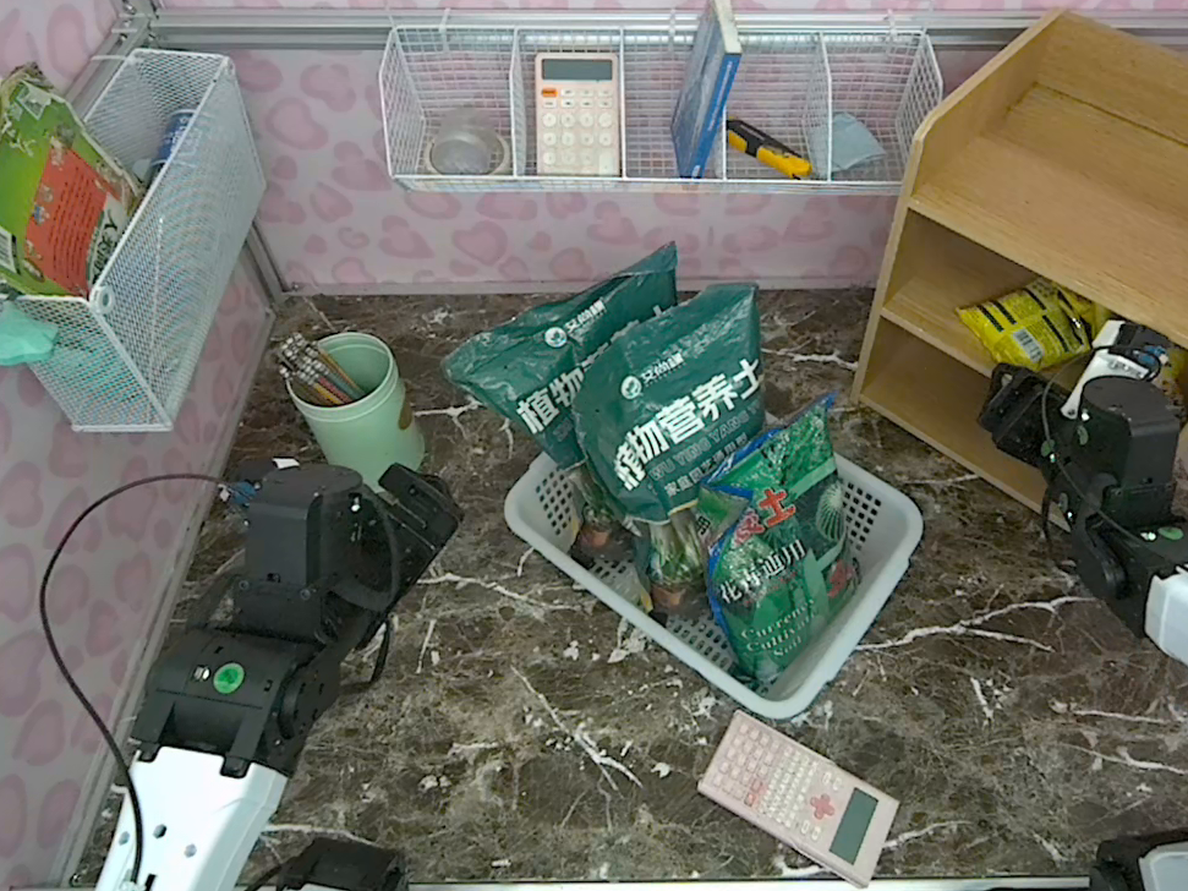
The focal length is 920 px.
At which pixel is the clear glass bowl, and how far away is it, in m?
(449, 153), 0.984 m
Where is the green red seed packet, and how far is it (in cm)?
(47, 202), 74.8 cm
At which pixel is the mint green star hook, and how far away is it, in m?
(12, 339), 0.636 m
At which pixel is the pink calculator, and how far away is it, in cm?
(808, 801), 80.9 cm
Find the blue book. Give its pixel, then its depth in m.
(707, 85), 0.881 m
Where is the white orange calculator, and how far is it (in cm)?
(576, 93), 95.5 cm
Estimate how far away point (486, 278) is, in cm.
126.0
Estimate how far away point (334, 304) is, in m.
1.234
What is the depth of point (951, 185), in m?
0.866
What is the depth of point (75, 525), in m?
0.577
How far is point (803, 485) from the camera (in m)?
0.812
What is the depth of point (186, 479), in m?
0.617
